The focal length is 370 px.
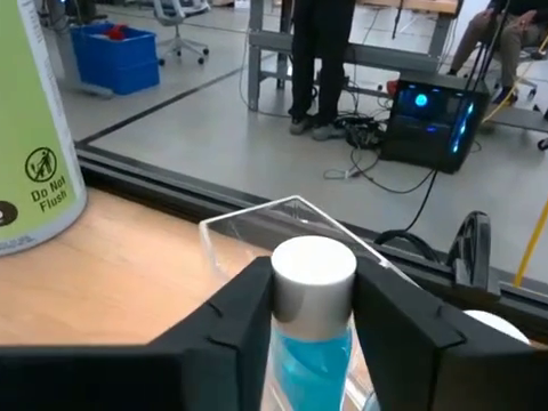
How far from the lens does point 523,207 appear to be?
1.851m

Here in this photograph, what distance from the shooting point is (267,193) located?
1.822m

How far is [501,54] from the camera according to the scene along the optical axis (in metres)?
2.417

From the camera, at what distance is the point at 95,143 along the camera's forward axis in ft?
7.044

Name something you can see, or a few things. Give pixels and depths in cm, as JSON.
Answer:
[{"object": "teal tube", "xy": [309, 332], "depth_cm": 9.7}]

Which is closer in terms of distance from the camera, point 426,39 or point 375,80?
point 426,39

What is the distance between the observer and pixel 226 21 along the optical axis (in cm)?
512.7

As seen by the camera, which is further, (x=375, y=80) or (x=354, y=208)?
(x=375, y=80)

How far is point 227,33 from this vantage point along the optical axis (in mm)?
4583

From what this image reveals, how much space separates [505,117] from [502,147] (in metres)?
0.256

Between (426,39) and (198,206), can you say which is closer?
(198,206)

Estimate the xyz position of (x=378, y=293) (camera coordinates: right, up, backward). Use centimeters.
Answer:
(2.3, -2.0, -8.1)

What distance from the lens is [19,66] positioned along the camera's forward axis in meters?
0.204

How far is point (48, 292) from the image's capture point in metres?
0.222

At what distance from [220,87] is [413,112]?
1.639 metres

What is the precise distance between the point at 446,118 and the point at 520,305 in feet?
6.643

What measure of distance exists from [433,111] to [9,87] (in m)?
2.121

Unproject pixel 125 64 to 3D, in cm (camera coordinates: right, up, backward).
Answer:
(-109.2, 103.4, -269.2)
